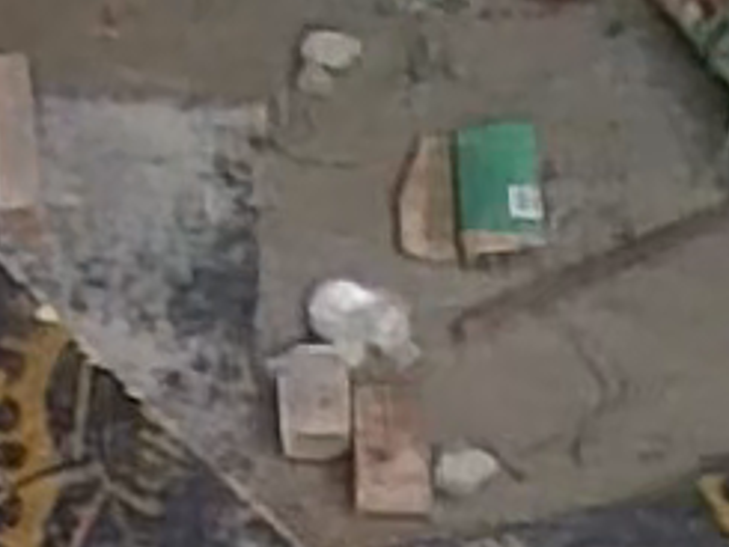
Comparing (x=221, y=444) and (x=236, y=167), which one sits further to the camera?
(x=236, y=167)

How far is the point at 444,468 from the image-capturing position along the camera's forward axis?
4.218 feet

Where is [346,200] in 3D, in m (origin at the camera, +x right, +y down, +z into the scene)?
(-0.013, -0.055, 1.425)

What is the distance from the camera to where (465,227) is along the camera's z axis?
140.4 cm

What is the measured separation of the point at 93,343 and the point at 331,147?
10.04 inches

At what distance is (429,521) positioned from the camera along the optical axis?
127.1 cm

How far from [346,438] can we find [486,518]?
108 mm

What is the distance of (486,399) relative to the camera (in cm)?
134.7

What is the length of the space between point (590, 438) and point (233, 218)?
0.31m

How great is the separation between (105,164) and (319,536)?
360mm

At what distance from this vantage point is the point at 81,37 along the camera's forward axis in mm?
1564

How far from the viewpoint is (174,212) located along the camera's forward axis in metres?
1.42

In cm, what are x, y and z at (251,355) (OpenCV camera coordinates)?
(-7.9, 5.7, 133.0)

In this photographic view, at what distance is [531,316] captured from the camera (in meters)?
1.39

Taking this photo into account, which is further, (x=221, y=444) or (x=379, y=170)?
(x=379, y=170)

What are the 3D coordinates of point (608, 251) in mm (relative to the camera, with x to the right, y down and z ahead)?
(182, -17, 1421)

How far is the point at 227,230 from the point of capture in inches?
55.93

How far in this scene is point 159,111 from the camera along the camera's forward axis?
1476 millimetres

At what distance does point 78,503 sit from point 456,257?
1.132 feet

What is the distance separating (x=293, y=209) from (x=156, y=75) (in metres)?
0.16
